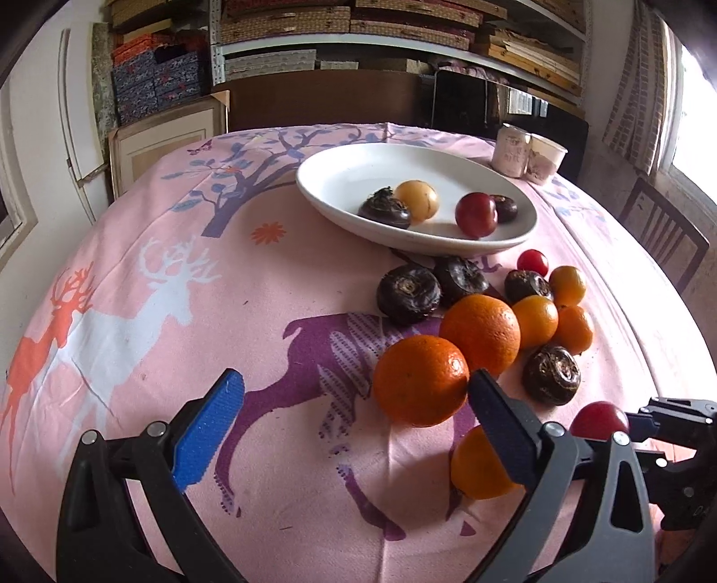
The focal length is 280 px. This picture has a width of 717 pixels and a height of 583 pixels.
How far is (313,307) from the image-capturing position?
18.1 centimetres

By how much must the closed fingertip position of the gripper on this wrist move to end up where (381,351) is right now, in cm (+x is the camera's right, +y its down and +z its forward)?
(1.6, -0.1, 3.1)

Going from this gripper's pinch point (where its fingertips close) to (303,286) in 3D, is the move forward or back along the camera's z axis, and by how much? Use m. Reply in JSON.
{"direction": "forward", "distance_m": 0.063}

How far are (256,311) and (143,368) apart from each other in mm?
90

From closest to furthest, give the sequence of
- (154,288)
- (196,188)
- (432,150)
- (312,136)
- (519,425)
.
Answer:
(519,425), (154,288), (196,188), (432,150), (312,136)

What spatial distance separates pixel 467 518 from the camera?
9.1cm

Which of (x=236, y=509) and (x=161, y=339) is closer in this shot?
(x=236, y=509)

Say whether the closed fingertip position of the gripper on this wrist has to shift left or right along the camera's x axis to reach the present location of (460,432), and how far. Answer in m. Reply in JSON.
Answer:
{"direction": "right", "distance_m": 0.056}

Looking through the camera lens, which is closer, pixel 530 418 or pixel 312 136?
pixel 530 418

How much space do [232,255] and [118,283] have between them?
115mm

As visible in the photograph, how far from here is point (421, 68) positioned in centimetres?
92.7

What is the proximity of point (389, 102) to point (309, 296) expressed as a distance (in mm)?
1139

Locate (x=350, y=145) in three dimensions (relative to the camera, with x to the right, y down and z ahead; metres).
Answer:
(-0.005, -0.199, 0.330)

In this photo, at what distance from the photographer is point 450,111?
0.927 meters

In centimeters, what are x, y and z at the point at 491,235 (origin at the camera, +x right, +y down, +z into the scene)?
(13.3, -5.8, 24.0)

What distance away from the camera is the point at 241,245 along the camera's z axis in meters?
0.224

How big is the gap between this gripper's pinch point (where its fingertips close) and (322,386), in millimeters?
26

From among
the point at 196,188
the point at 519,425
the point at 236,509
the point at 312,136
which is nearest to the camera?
the point at 519,425

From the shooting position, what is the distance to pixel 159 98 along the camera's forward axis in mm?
802

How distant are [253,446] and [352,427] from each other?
2.02 inches

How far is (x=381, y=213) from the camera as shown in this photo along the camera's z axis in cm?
20.8

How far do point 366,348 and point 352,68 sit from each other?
123.5cm

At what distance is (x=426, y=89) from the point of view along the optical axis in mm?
918

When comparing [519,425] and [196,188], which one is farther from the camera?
[196,188]

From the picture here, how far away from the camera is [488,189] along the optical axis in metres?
0.307

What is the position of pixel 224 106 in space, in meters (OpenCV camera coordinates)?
(-0.531, -0.770, 0.835)

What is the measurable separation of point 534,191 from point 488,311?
37.5 cm
